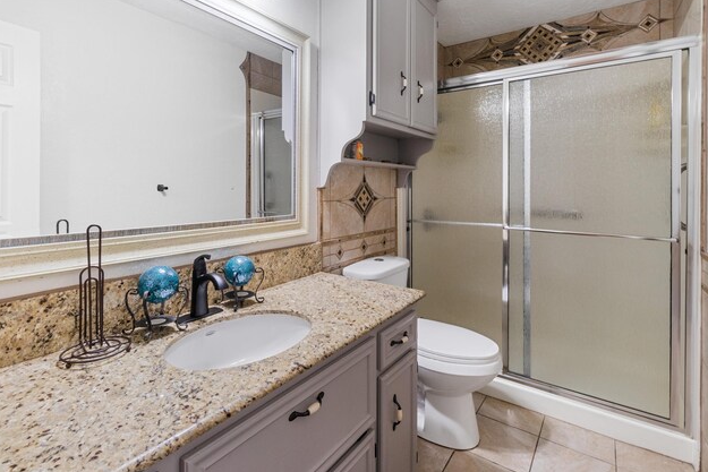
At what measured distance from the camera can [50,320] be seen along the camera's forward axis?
895 millimetres

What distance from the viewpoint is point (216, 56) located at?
50.9 inches

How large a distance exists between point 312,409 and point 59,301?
686mm

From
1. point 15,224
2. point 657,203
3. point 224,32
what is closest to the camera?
point 15,224

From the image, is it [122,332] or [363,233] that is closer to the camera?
[122,332]

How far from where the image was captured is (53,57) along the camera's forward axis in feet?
3.00

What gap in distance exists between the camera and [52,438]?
561 millimetres

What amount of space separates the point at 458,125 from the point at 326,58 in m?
0.99

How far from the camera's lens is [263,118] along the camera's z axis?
4.76ft

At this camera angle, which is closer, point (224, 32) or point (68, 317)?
point (68, 317)

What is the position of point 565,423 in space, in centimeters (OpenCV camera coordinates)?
(114, 101, 194)

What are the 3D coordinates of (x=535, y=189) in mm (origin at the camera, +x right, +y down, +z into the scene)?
(1014, -260, 2023)

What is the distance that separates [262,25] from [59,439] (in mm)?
1403

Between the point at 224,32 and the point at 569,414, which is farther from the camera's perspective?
the point at 569,414

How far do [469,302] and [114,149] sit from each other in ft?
6.54

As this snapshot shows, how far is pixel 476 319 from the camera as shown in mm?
2271

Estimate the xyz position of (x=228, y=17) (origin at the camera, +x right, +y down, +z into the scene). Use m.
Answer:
(-0.45, -0.78, 1.29)

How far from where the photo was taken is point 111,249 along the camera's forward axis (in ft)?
3.34

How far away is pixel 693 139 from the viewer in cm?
159

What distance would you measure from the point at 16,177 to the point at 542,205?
2.17 m

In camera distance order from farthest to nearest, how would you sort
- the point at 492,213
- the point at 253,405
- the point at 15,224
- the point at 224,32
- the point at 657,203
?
1. the point at 492,213
2. the point at 657,203
3. the point at 224,32
4. the point at 15,224
5. the point at 253,405

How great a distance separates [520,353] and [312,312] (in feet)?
5.12

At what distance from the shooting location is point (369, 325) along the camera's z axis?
1042mm
